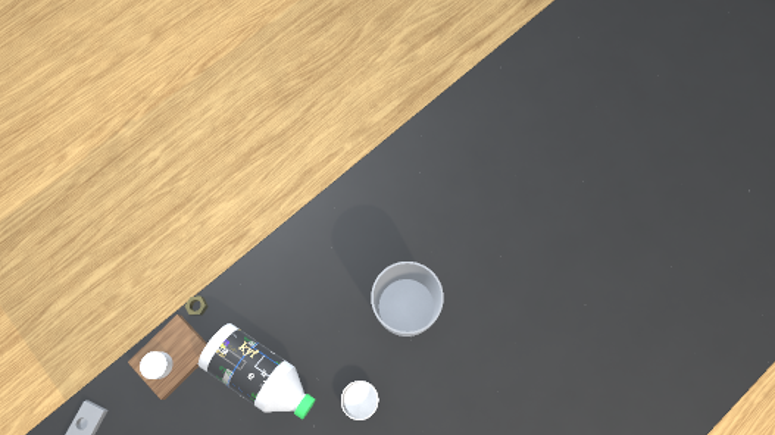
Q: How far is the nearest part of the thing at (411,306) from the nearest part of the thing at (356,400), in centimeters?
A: 7.4 centimetres
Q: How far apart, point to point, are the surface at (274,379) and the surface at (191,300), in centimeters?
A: 18.1 centimetres
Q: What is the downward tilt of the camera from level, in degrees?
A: 75 deg
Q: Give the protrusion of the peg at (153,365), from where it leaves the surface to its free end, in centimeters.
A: 2.1 centimetres
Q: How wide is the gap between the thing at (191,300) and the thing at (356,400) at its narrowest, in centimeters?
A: 23.3 centimetres
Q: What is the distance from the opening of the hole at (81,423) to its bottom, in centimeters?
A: 1.0 centimetres
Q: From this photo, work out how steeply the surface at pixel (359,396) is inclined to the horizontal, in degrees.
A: 0 deg
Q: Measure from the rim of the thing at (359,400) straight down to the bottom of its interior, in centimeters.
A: 2.3 centimetres
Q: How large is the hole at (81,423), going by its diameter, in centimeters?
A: 1.6 centimetres
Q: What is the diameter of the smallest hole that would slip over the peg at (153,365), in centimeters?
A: 3.6 centimetres
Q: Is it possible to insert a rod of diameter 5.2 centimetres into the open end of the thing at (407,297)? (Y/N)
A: Y
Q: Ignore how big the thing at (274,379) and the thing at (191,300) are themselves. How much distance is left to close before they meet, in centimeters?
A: 5.1 centimetres
